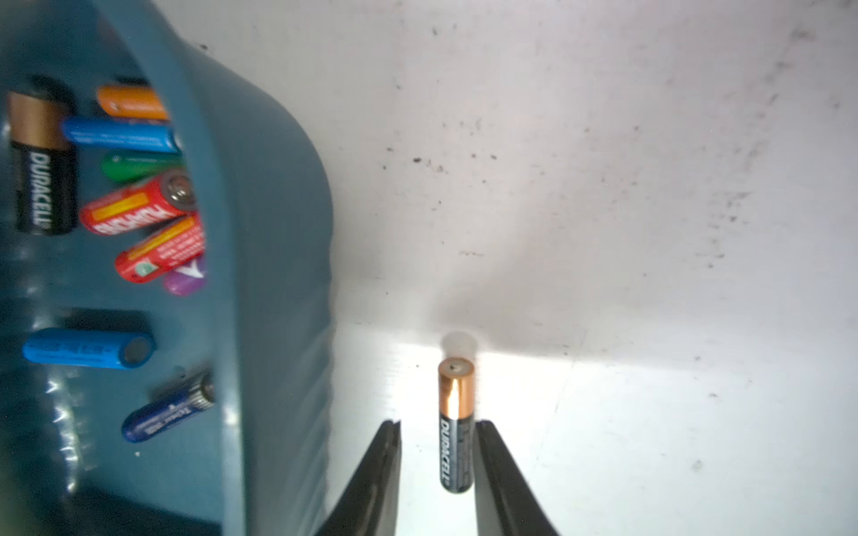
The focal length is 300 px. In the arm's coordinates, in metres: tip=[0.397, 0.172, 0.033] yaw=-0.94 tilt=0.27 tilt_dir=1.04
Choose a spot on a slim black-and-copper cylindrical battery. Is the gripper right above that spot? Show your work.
Slim black-and-copper cylindrical battery: at (457, 427)
Going straight down, the gripper lands at: (435, 405)
Offset right in the image ≈ 0.008 m
Offset up in the image ≈ -0.006 m
Image right, in the arm's axes = (cos(yaw), sin(yaw)) = (cos(-0.94), sin(-0.94)) = (0.590, -0.808)
Image up, in the arm's axes = (-sin(yaw), cos(yaw)) = (0.808, 0.590)
Move = offset right · image right + offset up · image up = 0.008 · (0.590, -0.808) + (-0.006) · (0.808, 0.590) = (0.000, -0.010) m
Target = tip + move = (0.397, 0.172) + (0.000, -0.010) = (0.397, 0.162) m
Length of the move = √(0.000² + (-0.010)²) = 0.010 m
Lined up (within 0.02 m)? 0.010 < 0.02, so yes
